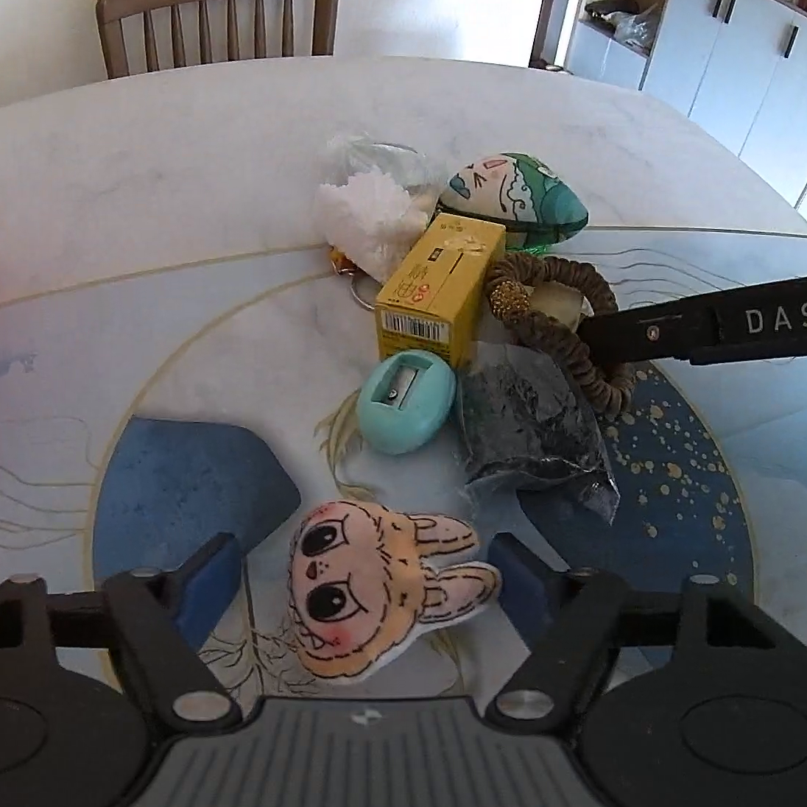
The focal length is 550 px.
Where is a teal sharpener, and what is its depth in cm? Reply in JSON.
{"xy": [408, 400], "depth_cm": 18.2}
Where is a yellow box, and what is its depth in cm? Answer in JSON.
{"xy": [437, 290], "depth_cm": 19.7}
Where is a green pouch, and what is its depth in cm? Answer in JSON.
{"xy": [518, 194], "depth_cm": 23.4}
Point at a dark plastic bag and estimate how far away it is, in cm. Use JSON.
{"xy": [533, 430], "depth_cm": 17.8}
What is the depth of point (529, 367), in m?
0.186
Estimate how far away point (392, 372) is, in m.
0.189
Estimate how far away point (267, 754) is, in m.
0.052
